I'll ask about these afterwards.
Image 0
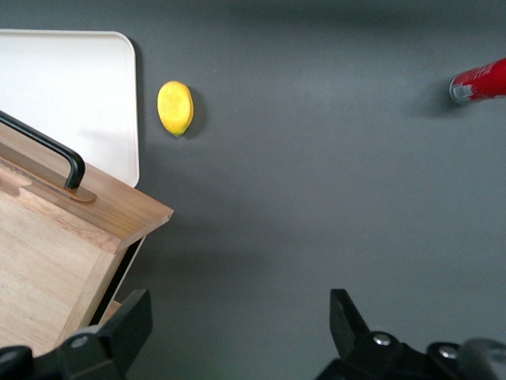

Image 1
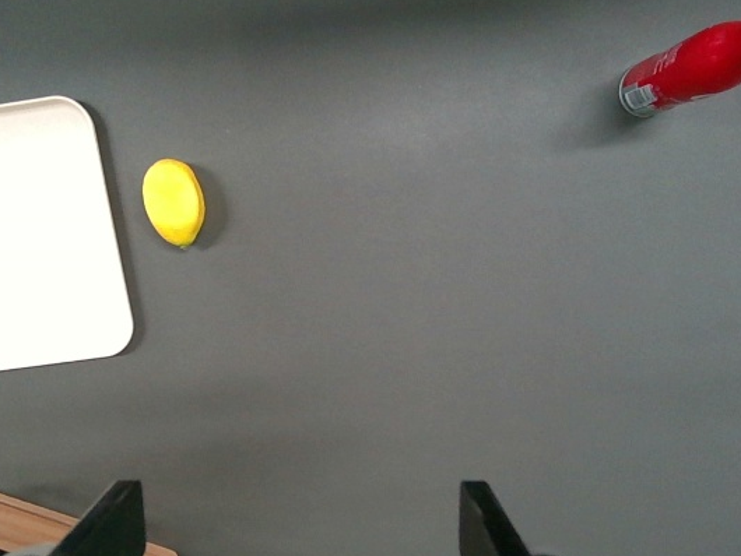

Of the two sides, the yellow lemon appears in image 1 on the left.
